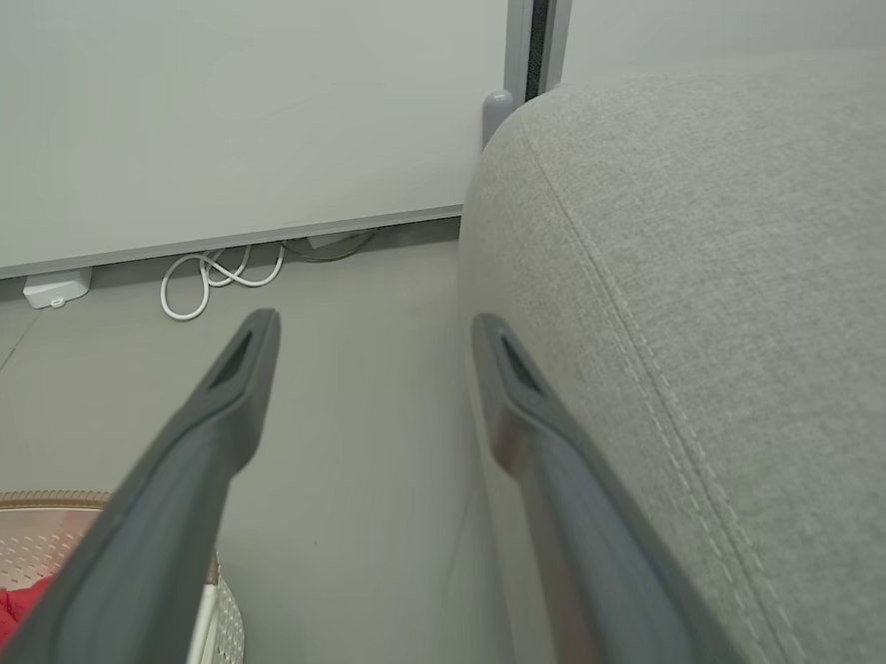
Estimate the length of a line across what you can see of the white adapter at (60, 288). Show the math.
True size: about 9.8 cm
Edge pixels: (24, 294), (89, 285)
Apparent size = sqrt((89 - 24)^2 + (294 - 285)^2) = 66 px
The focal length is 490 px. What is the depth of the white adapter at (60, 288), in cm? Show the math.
Distance from the camera = focal length * true size / apparent size = 490 * 9.8 / 66 = 72.8 cm
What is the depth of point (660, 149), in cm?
25.0
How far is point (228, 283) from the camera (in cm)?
76.8
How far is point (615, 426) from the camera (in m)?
0.176
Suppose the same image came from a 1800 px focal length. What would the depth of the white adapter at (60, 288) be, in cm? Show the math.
Distance from the camera = focal length * true size / apparent size = 1800 * 9.8 / 66 = 267.3 cm
